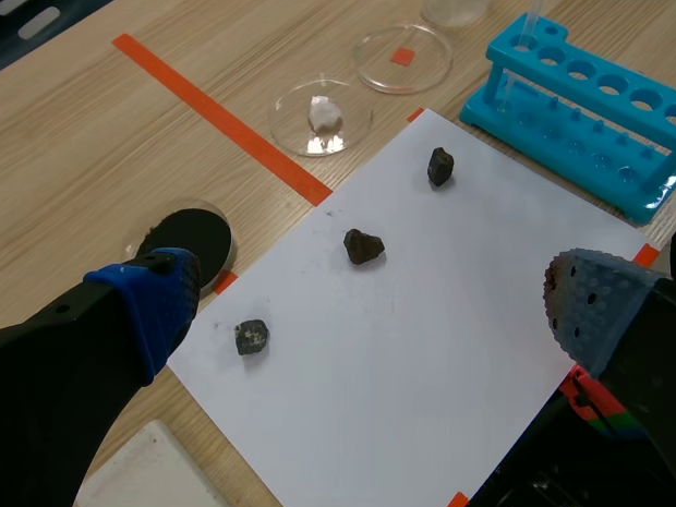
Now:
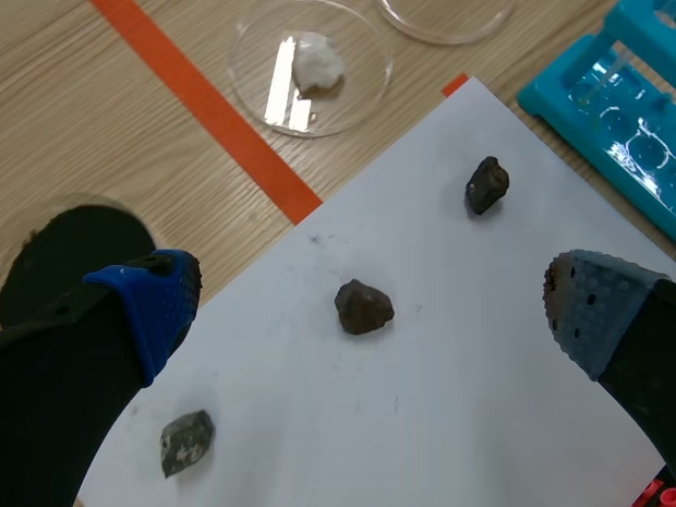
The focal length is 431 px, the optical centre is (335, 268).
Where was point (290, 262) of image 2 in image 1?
[314, 228]
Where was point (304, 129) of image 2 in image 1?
[318, 152]
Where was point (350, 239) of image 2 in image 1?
[353, 211]
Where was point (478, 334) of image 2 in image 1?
[446, 259]
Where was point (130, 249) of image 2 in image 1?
[211, 230]
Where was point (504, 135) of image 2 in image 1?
[452, 139]
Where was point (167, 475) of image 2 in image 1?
[240, 353]
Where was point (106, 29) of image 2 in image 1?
[193, 114]
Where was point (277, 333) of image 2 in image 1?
[308, 270]
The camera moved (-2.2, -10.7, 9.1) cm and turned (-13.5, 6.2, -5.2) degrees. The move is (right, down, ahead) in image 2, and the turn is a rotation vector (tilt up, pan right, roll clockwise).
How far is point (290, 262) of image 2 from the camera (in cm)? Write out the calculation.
Same point in image 1: (314, 228)
Lens distortion: small
With the camera's turn undone = (314, 228) rotated by (13.5, -6.2, 5.2) degrees = (273, 116)
Shift in y = 116 − 262 = -146 px
Pixels from centre = 116 − 268 = -152 px
Depth = (focal length × move down − pixels from centre × move ahead) / shift = (431 × (-10.7) − (-152) × 9.1) / (-146) = (-4611.7 − (-1383.2)) / (-146) = -3228.5 / (-146) = 22.1 cm
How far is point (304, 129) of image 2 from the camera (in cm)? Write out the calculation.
Same point in image 1: (318, 152)
Lens distortion: small
With the camera's turn undone = (318, 152) rotated by (13.5, -6.2, 5.2) degrees = (283, 28)
Shift in y = 28 − 129 = -101 px
Pixels from centre = 28 − 268 = -240 px
Depth = (focal length × move down − pixels from centre × move ahead) / shift = (431 × (-10.7) − (-240) × 9.1) / (-101) = (-4611.7 − (-2184)) / (-101) = -2427.7 / (-101) = 24.0 cm
